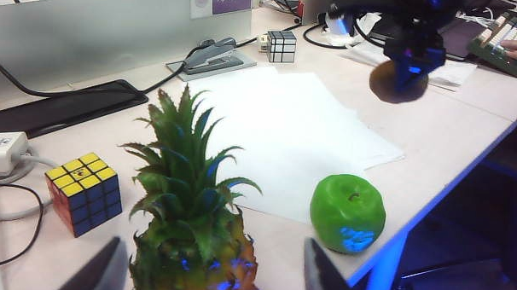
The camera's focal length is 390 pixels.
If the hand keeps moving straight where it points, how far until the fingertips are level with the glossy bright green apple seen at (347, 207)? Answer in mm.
Approx. 230 mm.
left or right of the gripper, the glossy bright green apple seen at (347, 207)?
Right.
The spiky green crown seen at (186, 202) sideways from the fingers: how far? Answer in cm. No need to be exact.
4 cm left.
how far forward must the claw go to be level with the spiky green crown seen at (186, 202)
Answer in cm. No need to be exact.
Approx. 13 cm.
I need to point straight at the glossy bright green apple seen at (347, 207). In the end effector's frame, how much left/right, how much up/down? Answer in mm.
107 mm right, then 225 mm down.
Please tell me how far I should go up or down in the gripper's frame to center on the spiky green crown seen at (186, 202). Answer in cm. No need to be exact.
12 cm down.
